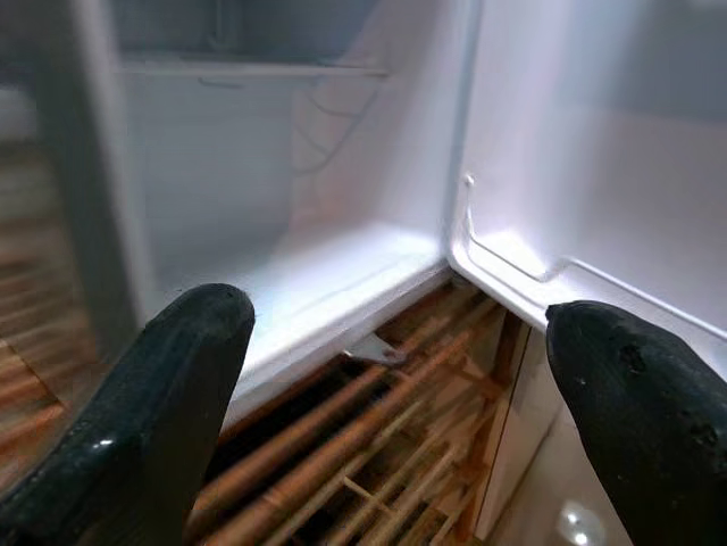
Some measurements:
the depth at the spot at (671, 523)? Round it. Reply in plain English.
The camera is 7 cm from the spot at (671, 523).
need distance the spot at (671, 523) to the spot at (576, 313)
Round it. Reply in plain English.
My estimate is 4 cm.
Give me the range from the camera to the spot at (352, 180). Round it. Reply in plain English.
55 cm from the camera.
Judging from the image, how far is the spot at (495, 436) from the spot at (352, 180)? Round it. Reply in plain English.
Estimated: 44 cm.
Work out how far the spot at (495, 71) is from the spot at (638, 519). Round it. Reply in plain English.
Somewhere around 36 cm.
So how far away from us is the spot at (495, 436) in this picture? Round it. Reply in plain English.
Looks like 69 cm.
Tell me the distance from the viewpoint to the spot at (645, 444). Round it. Reply in plain English.
7 cm or so.
Seen from the camera, which is farther off, the spot at (576, 313) or the spot at (495, 71)? Reply in plain English.
The spot at (495, 71) is deeper.
